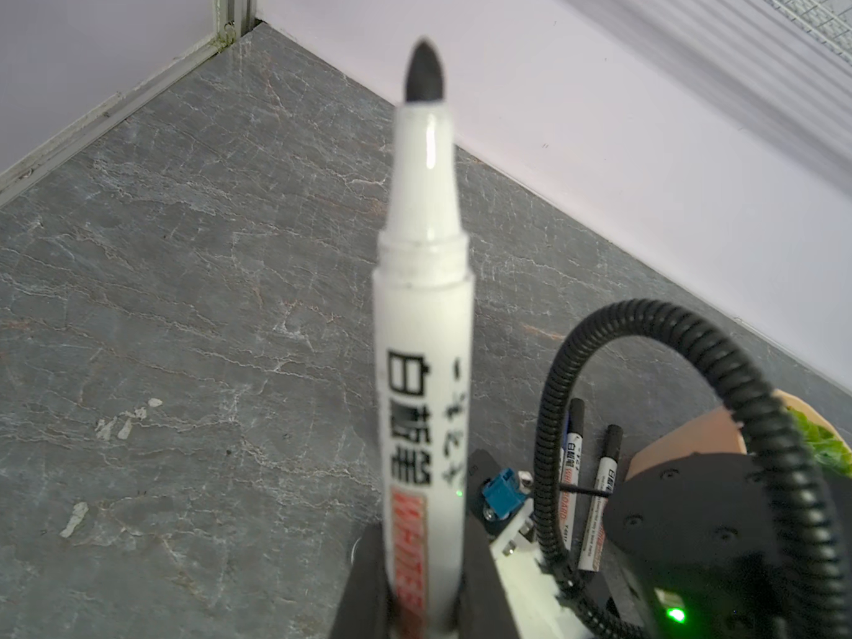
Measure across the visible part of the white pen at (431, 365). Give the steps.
Actual size ≈ 1.3 cm
Opposite edges: (375, 365), (470, 365)
Apparent size = 470 − 375 = 95 px
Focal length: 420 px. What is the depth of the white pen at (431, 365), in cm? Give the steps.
Depth = focal length × actual size ÷ apparent size = 420 × 1.3 ÷ 95 = 5.7 cm
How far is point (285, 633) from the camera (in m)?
0.243
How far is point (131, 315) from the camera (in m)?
0.294
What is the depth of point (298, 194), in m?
0.396
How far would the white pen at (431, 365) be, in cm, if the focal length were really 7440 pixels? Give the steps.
Depth = focal length × actual size ÷ apparent size = 7440 × 1.3 ÷ 95 = 101.8 cm
